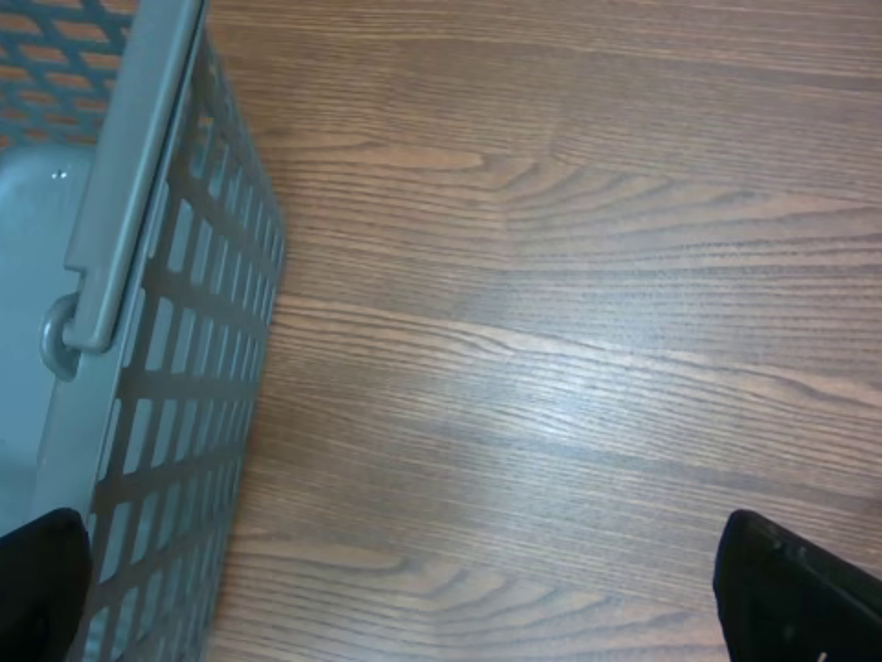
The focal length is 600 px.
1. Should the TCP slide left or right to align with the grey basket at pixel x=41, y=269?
left
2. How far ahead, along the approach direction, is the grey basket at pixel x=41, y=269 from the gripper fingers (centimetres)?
34.4 centimetres
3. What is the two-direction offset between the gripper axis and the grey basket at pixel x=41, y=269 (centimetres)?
26.1 centimetres to the left and 7.9 centimetres down
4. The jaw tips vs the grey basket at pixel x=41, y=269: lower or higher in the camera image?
lower
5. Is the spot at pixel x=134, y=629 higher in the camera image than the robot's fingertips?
no
